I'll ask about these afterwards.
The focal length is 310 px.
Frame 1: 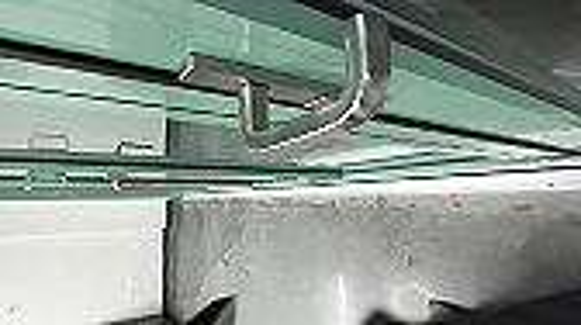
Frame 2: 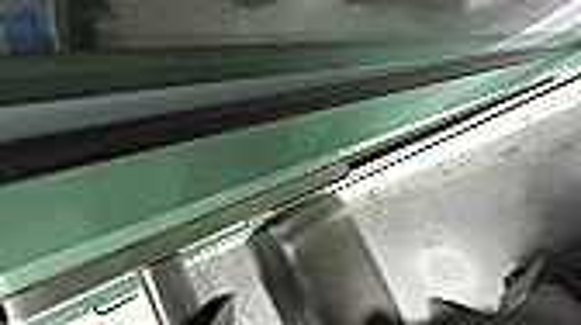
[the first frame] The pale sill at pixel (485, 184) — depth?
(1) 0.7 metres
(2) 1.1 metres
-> (2) 1.1 metres
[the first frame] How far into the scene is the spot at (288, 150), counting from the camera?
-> 0.2 metres
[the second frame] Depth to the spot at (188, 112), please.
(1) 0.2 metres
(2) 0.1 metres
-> (2) 0.1 metres
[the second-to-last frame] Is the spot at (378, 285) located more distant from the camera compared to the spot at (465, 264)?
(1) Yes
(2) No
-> (1) Yes
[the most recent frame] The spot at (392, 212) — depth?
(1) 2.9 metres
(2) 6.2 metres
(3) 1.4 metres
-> (3) 1.4 metres
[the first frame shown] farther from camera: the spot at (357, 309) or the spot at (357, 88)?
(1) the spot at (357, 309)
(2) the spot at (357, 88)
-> (1) the spot at (357, 309)
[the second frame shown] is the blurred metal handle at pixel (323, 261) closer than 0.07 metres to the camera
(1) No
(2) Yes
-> (1) No
